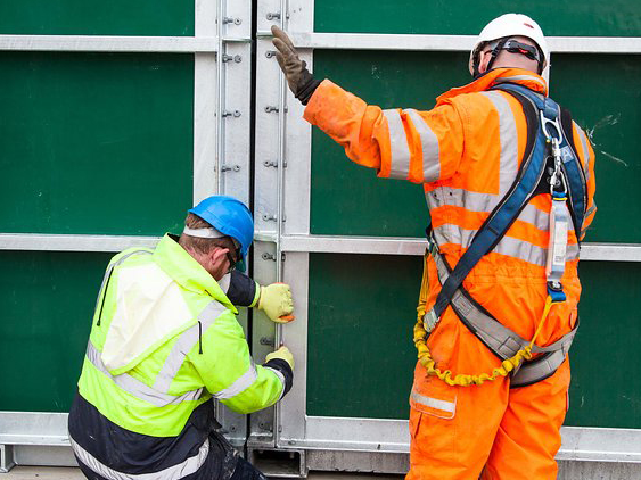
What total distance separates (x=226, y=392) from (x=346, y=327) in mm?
759

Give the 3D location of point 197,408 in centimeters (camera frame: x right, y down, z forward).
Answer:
(-45, 62, 361)

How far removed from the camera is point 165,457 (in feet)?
11.3

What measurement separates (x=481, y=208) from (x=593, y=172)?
80 centimetres

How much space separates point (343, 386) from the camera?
13.2 ft

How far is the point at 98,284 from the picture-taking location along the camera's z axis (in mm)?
4021

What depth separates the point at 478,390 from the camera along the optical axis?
10.6ft

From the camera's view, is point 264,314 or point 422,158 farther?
point 264,314

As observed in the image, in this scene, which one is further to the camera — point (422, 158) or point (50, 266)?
point (50, 266)

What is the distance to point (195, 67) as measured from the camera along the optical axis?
3.90 metres

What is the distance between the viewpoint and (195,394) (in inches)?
136

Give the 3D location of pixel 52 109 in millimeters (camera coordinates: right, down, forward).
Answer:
(-1087, -529, 3956)

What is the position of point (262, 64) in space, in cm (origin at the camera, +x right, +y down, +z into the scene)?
(-23, -69, 385)

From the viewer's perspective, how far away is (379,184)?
3938mm

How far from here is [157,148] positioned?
3960 millimetres

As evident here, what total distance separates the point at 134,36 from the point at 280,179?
81cm

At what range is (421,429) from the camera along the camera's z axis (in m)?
3.30

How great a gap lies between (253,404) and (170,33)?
1.52 m

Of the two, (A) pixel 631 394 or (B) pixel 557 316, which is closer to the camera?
(B) pixel 557 316

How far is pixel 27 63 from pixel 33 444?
1.56m

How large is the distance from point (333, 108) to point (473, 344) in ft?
2.87
